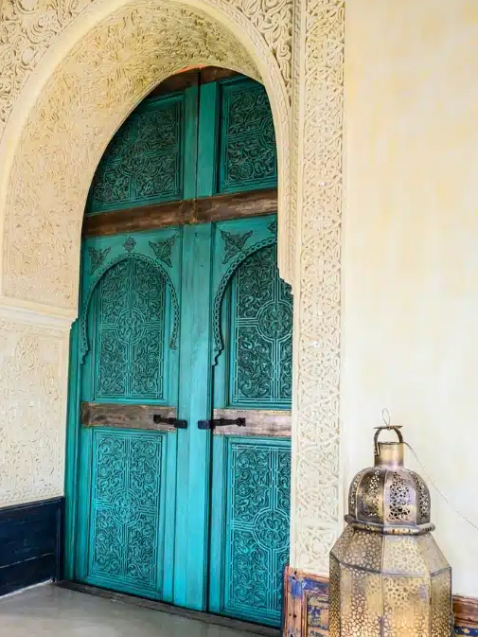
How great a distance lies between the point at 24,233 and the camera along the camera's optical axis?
10.1ft

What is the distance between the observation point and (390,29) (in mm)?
2128

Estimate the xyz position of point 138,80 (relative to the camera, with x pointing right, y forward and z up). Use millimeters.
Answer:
(-498, 3184, 1178)

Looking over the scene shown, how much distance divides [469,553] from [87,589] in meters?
2.02

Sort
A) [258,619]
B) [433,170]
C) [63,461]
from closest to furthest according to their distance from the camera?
[433,170] < [258,619] < [63,461]

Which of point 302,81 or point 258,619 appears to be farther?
point 258,619

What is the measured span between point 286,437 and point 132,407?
33.5 inches

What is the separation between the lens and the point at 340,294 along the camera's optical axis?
2.12 m

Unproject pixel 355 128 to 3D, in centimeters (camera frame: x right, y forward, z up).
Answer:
(39, 215, 63)

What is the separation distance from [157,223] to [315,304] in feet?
4.27

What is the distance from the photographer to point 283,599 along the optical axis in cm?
212

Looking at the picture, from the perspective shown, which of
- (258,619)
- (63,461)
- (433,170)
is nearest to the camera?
(433,170)

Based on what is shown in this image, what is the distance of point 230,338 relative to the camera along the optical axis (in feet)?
9.67

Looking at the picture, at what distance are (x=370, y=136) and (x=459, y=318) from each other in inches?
26.1

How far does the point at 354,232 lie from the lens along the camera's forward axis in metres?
2.13

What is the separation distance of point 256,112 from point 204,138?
11.2 inches

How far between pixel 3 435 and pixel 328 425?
67.1 inches

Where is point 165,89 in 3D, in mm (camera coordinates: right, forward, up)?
(-376, 3270, 1165)

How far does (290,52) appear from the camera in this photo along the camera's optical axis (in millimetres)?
2324

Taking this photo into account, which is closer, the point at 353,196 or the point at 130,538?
the point at 353,196

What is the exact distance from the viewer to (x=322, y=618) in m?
2.04

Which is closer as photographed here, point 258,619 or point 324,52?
point 324,52

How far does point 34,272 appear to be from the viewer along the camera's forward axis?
3123 mm
